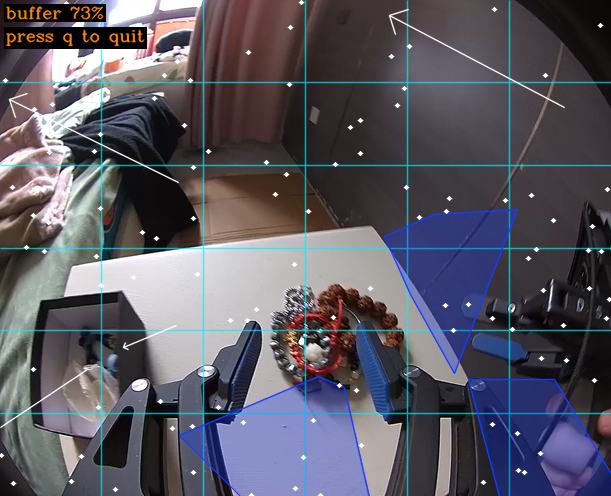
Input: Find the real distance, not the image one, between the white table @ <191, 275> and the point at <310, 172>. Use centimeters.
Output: 112.9
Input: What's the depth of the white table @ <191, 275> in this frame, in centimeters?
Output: 23.1
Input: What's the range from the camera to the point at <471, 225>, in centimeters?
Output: 48.2
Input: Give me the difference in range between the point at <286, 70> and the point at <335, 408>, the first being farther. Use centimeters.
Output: 86.3
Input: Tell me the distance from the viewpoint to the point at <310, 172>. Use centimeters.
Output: 122.2
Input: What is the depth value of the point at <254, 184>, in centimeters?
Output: 114.8
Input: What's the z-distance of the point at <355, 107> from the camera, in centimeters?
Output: 78.4
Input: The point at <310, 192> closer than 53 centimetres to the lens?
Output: No.
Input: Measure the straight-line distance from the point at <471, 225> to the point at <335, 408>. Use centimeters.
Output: 54.4
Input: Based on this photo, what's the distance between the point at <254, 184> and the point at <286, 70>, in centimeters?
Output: 76.7
